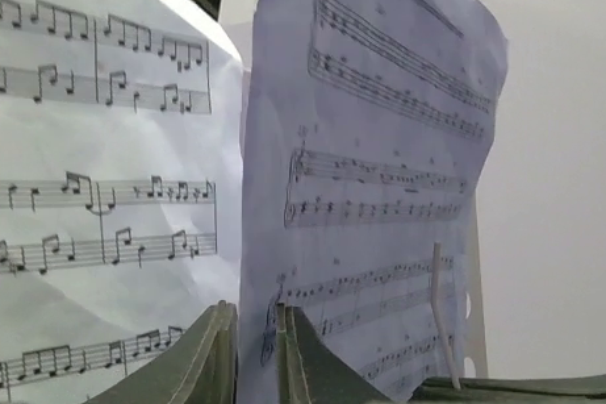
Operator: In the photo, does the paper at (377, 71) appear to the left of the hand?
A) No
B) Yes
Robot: A)
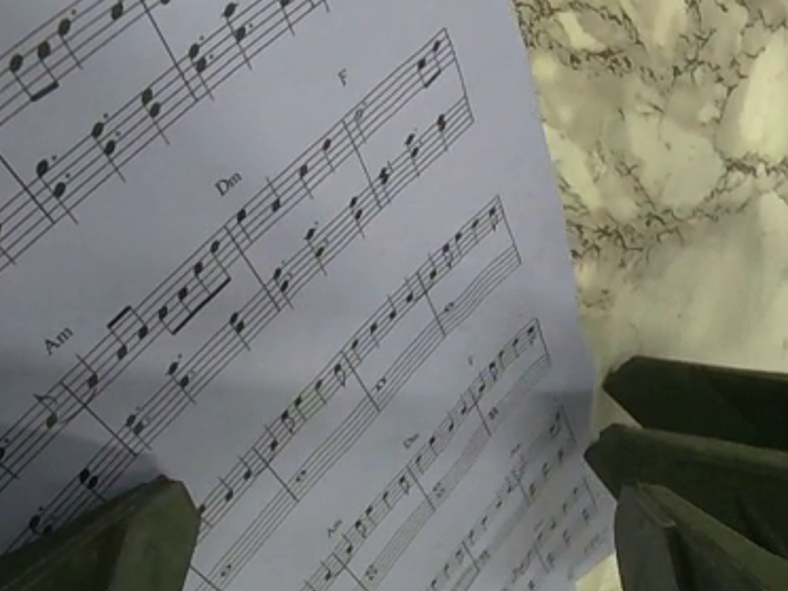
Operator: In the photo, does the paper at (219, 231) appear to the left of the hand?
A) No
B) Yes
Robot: B)
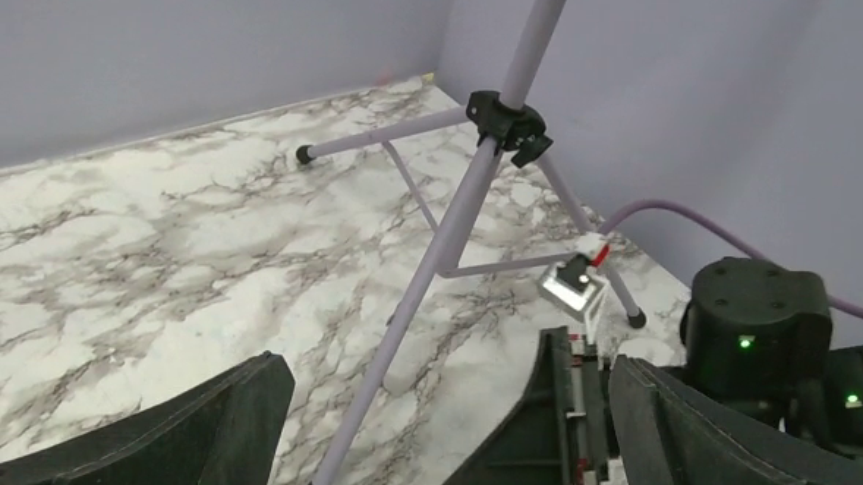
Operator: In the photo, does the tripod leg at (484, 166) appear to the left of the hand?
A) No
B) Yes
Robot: A)
